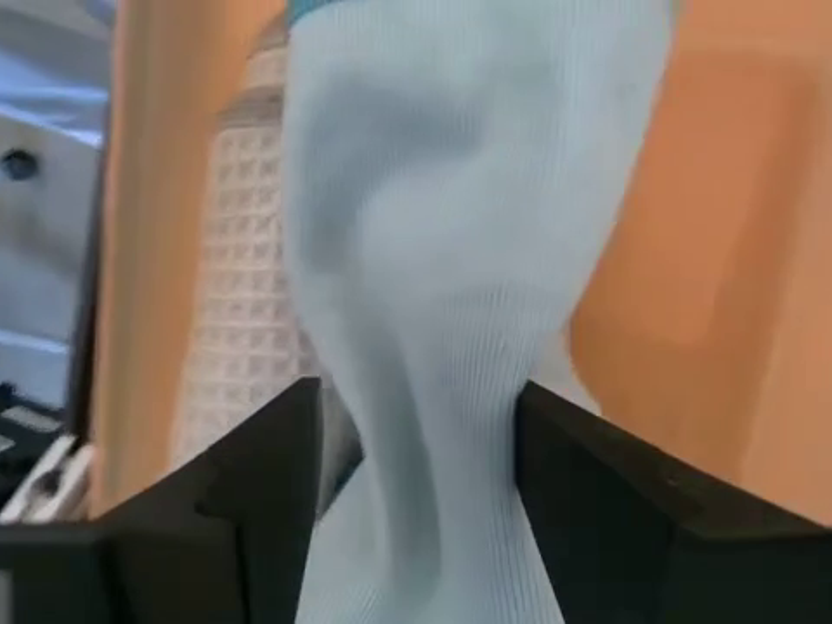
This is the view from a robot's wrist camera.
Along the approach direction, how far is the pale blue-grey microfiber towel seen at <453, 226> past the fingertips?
About 0.7 in along the axis.
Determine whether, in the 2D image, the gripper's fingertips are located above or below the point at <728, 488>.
In the 2D image, the gripper's fingertips are above the point at <728, 488>.
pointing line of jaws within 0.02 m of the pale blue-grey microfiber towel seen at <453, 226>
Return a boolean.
false
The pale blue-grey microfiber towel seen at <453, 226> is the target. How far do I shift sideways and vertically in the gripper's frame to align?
Move the gripper 0.2 in to the right and 1.3 in up.
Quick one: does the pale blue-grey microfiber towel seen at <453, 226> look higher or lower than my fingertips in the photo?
In the photo, the pale blue-grey microfiber towel seen at <453, 226> appears higher than the fingertips.
